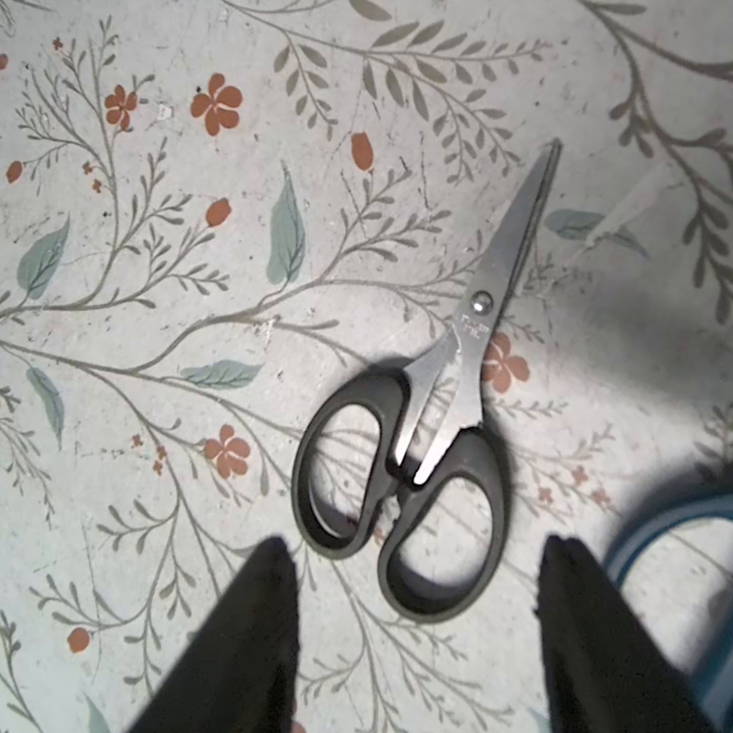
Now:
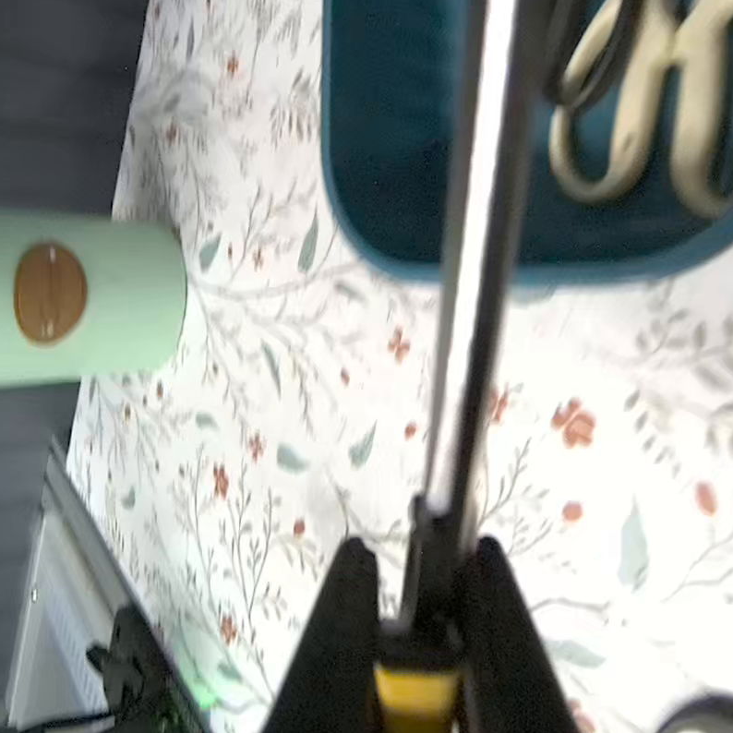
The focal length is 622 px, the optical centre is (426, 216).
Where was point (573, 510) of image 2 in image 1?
[220, 210]
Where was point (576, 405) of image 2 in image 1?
[219, 82]
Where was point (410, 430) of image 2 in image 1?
[15, 170]
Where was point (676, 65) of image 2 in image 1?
out of view
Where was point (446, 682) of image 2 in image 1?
moved
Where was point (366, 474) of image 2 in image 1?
out of view
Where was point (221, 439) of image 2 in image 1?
out of view
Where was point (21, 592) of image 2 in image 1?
out of view
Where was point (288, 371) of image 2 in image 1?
out of view
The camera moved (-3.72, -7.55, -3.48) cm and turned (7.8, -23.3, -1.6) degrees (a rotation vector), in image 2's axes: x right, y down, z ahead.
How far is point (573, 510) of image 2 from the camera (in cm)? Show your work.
Same point in image 1: (220, 210)
Lens distortion: small, but non-square pixels can throw off triangulation
Depth ≈ 22.4 cm
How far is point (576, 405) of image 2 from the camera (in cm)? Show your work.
Same point in image 1: (219, 82)
Lens distortion: small, but non-square pixels can throw off triangulation
Depth ≈ 22.7 cm
